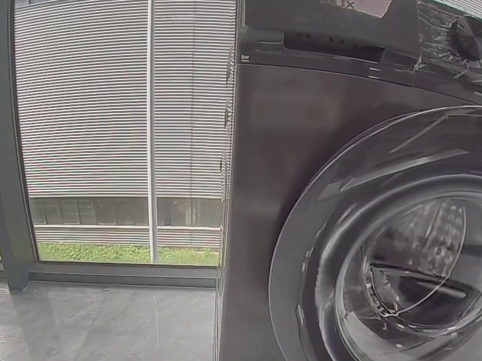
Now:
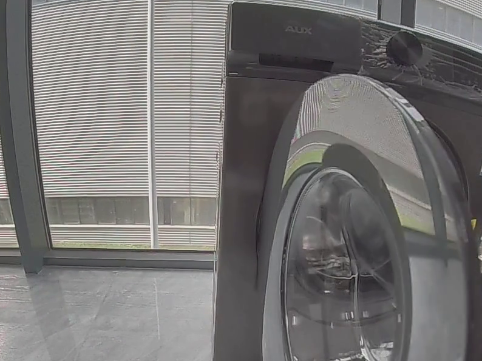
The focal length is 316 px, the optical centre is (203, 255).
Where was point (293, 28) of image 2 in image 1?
[330, 0]
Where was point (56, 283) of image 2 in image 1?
[43, 300]
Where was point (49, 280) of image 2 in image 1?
[35, 296]
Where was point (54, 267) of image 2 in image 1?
[41, 282]
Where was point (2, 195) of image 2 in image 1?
out of view
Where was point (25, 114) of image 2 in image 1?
[7, 114]
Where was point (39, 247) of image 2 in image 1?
[24, 261]
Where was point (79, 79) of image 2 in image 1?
[67, 75]
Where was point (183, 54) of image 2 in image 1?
[184, 53]
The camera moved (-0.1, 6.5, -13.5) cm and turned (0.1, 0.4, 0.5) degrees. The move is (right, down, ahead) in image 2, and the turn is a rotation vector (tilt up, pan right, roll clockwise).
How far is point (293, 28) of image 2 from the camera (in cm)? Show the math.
In image 1: (330, 0)
Lens distortion: too large to triangulate
Estimated depth ≈ 41.8 cm
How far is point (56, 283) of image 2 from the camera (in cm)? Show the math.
In image 1: (43, 300)
Lens distortion: too large to triangulate
Estimated depth ≈ 126.8 cm
